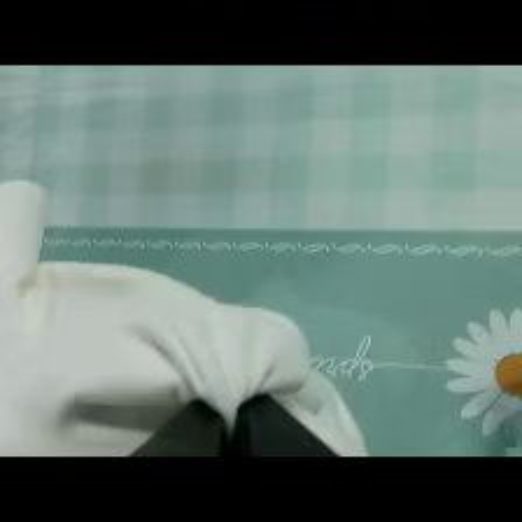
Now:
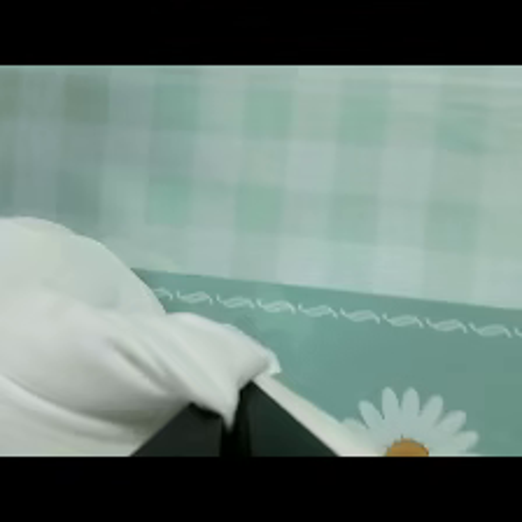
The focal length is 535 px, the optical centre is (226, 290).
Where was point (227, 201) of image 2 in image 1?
[339, 162]
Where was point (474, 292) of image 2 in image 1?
out of view
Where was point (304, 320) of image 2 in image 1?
[411, 257]
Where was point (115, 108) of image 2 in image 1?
[246, 100]
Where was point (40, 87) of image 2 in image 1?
[190, 92]
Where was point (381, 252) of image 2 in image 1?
[481, 192]
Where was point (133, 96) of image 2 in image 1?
[261, 89]
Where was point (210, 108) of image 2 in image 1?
[323, 89]
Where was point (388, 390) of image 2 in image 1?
[496, 315]
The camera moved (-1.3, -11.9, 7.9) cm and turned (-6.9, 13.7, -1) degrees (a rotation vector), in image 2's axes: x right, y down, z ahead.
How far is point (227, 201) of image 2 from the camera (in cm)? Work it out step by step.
In image 1: (339, 162)
Lens distortion: small
Corrected for the turn = (339, 162) rotated by (6.9, -13.7, 1) degrees = (214, 96)
Shift in y = 96 - 201 = -105 px
Pixels from centre = 96 - 290 = -194 px
Depth = (focal length × move down - pixels from centre × move ahead) / shift = (535 × (-11.9) - (-194) × 7.9) / (-105) = (-6366.5 - (-1532.6)) / (-105) = -4833.9 / (-105) = 46.0 cm
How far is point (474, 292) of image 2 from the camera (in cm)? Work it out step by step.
In image 1: out of view, so can't triangulate
Depth ≈ 43.9 cm
